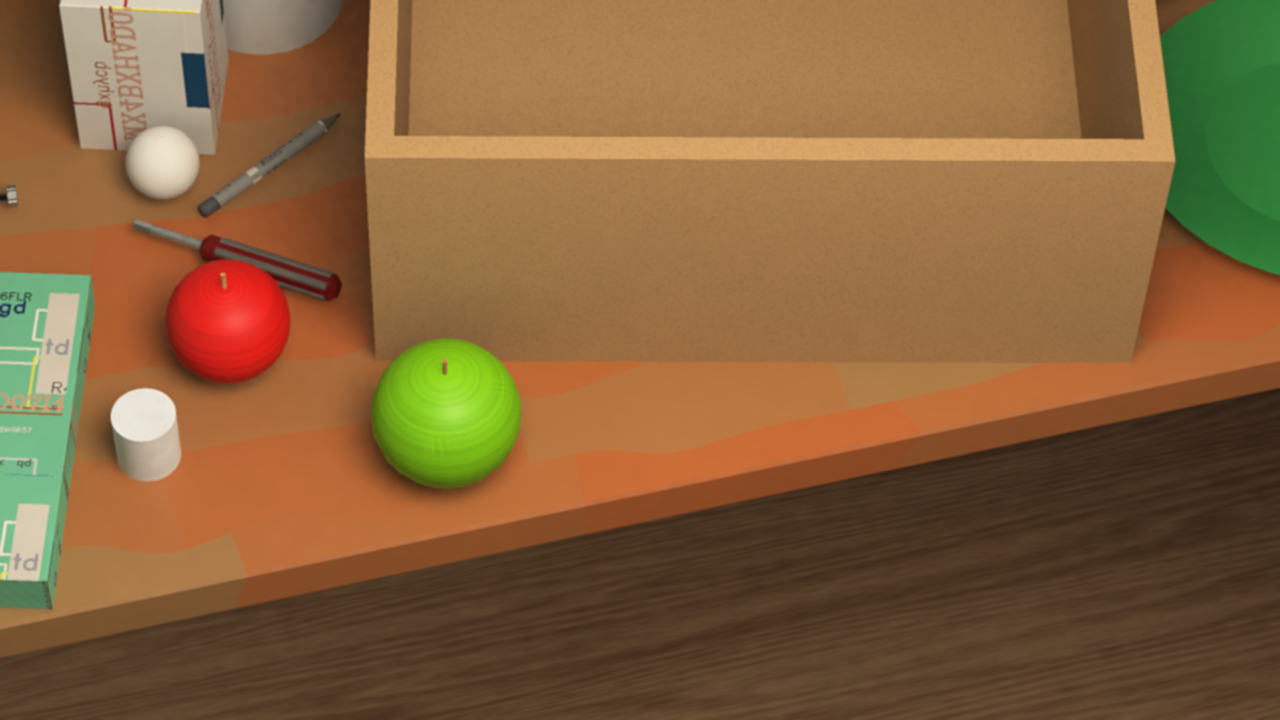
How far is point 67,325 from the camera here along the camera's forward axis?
1966 mm

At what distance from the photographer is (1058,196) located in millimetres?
1887

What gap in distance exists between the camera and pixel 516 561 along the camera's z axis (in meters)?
2.952

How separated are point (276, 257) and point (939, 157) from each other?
37.5 centimetres

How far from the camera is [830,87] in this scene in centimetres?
210.6

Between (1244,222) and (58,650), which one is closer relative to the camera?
(1244,222)

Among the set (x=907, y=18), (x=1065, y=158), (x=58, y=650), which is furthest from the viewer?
(x=58, y=650)

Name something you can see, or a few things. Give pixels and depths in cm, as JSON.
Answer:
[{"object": "screwdriver", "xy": [259, 258], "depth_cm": 201.0}, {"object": "box", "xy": [146, 68], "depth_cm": 201.3}]

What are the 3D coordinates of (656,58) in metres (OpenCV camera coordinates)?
(0.009, -0.169, 2.115)

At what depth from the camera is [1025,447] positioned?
302.7 centimetres

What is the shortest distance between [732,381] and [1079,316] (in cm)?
18.5

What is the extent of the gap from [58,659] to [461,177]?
112.8cm

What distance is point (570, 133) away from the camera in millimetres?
2082

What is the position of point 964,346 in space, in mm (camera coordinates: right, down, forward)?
(171, -7, 1988)

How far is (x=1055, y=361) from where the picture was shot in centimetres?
200.0

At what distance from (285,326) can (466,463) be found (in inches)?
5.17

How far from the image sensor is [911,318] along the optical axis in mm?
1968

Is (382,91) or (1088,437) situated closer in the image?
(382,91)
